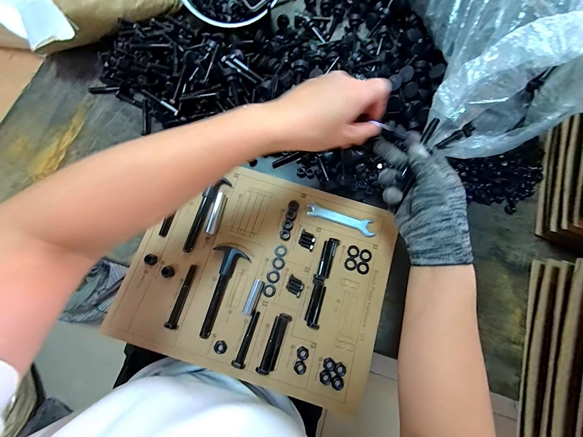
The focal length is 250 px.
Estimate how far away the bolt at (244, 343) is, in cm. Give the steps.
Edge pixels: (259, 311), (236, 368)
Physical span across the view ≈ 8.7 cm
Span in the image = √((259 - 236)² + (368 - 311)²) = 61 px
Distance from the camera = focal length × physical span / span in the image = 250 × 8.7 / 61 = 35.7 cm
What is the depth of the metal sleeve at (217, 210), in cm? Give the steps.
Edge pixels: (222, 192), (209, 235)
Physical span across the view ≈ 7.1 cm
Span in the image = √((222 - 209)² + (235 - 192)²) = 45 px
Distance from the camera = focal length × physical span / span in the image = 250 × 7.1 / 45 = 39.4 cm
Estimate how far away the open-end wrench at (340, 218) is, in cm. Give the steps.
Edge pixels: (306, 213), (374, 233)
Physical span across the view ≈ 11.5 cm
Span in the image = √((374 - 306)² + (233 - 213)²) = 71 px
Distance from the camera = focal length × physical span / span in the image = 250 × 11.5 / 71 = 40.5 cm
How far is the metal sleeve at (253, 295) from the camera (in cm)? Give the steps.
Edge pixels: (260, 279), (246, 315)
Physical span across the view ≈ 5.6 cm
Span in the image = √((260 - 246)² + (315 - 279)²) = 39 px
Distance from the camera = focal length × physical span / span in the image = 250 × 5.6 / 39 = 35.9 cm
